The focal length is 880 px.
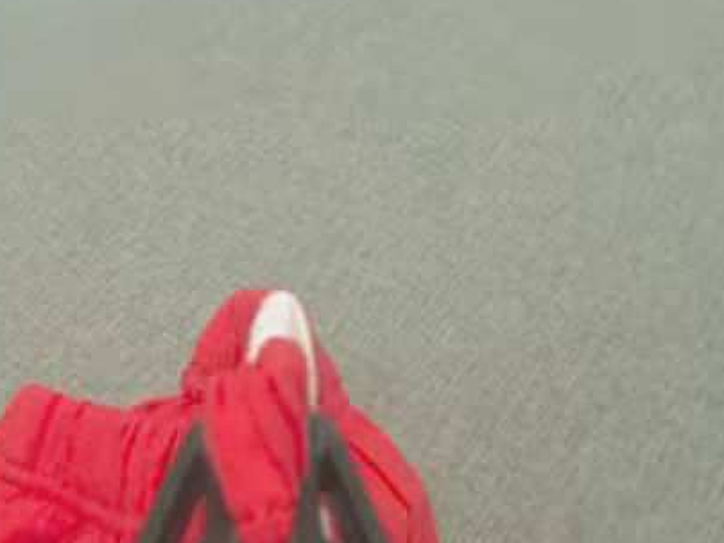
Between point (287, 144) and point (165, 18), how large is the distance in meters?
0.116

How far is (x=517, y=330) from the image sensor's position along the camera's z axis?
0.292 meters

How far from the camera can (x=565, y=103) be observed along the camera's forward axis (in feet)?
1.215

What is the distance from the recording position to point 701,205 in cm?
33.5

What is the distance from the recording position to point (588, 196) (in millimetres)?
335

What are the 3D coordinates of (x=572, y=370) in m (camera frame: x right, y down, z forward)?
(0.065, 0.031, 0.284)

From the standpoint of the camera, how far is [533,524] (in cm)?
24.8

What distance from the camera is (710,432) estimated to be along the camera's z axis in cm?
27.3

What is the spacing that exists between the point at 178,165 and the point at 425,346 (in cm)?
12.7

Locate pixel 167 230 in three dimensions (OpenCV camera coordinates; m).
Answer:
(-0.071, -0.016, 0.319)

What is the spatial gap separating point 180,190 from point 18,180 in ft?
0.230

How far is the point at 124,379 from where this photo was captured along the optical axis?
272 mm

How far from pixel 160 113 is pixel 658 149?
0.195 meters

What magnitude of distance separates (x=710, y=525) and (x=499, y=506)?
5.9 centimetres

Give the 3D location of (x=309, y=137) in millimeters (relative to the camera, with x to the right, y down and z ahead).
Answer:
(-22, -52, 353)

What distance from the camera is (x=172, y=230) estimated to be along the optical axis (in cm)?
31.9

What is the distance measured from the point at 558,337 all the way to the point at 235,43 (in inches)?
7.95

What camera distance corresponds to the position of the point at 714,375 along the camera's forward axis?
0.287 meters
